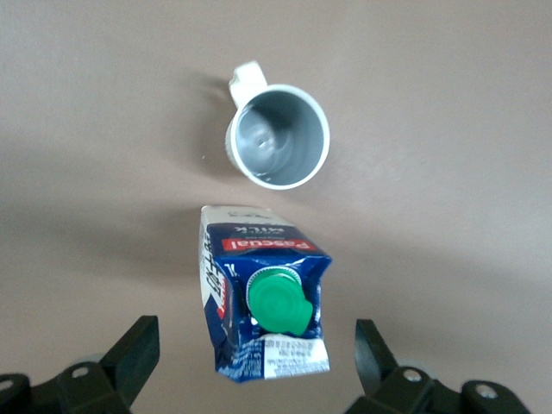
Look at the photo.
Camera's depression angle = 75 degrees
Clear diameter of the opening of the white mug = 75mm
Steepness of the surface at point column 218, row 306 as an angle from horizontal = 77 degrees
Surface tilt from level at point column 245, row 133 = 5 degrees
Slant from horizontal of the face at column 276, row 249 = 88 degrees
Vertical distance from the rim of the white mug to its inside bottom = 96mm
